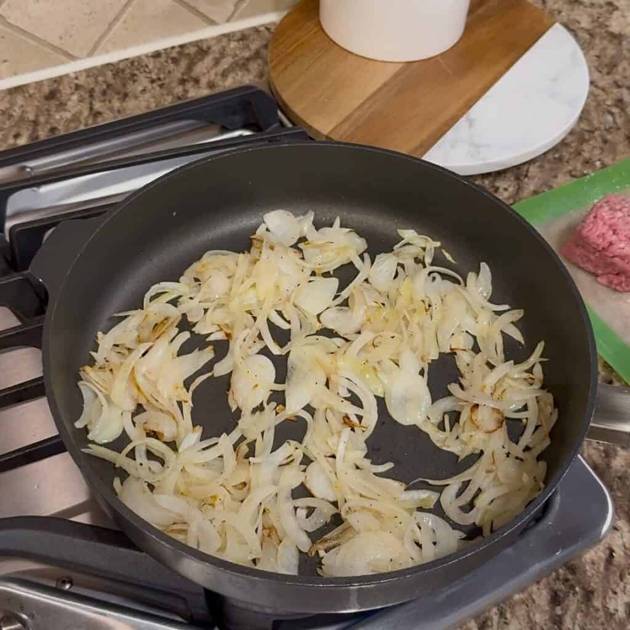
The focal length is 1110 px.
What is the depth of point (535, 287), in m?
0.678
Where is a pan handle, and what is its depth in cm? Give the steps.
Location: (61, 253)
Edges: (41, 282), (104, 213)
Span in the image = √((104 − 41)² + (282 − 213)²) = 93 px
Real span ≈ 5.3 cm
Distance from the camera = focal length × real span / span in the image = 1110 × 5.3 / 93 = 63.3 cm
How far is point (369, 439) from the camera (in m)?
0.641
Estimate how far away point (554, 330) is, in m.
0.664
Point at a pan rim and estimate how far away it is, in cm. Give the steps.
Location: (314, 579)
Edges: (46, 390), (594, 405)
Span in the image = √((594 − 46)² + (405 − 390)²) = 548 px
Real span ≈ 26.5 cm
Distance from the camera = focal length × real span / span in the image = 1110 × 26.5 / 548 = 53.7 cm
